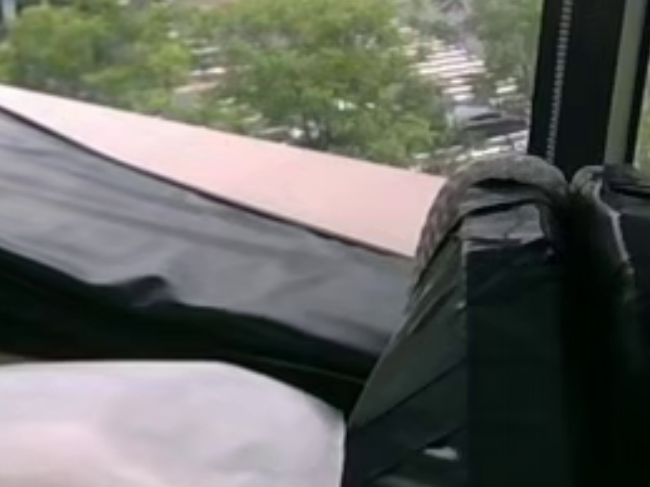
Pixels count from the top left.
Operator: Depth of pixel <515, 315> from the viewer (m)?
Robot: 0.068 metres
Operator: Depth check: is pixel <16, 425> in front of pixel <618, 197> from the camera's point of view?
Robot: no
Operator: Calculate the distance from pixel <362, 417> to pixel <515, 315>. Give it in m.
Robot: 0.012 metres
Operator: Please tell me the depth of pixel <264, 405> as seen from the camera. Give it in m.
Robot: 0.348 metres
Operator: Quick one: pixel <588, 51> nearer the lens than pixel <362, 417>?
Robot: no
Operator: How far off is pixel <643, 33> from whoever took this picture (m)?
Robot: 0.741 metres
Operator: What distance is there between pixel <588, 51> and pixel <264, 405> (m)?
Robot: 0.468 metres
